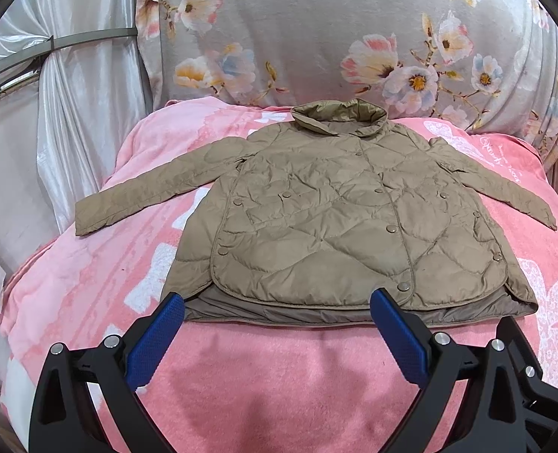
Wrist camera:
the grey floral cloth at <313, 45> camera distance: 50.0 centimeters
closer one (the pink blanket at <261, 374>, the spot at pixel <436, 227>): the pink blanket at <261, 374>
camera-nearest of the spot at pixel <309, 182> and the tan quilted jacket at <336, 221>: the tan quilted jacket at <336, 221>
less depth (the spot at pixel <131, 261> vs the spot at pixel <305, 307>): the spot at pixel <305, 307>
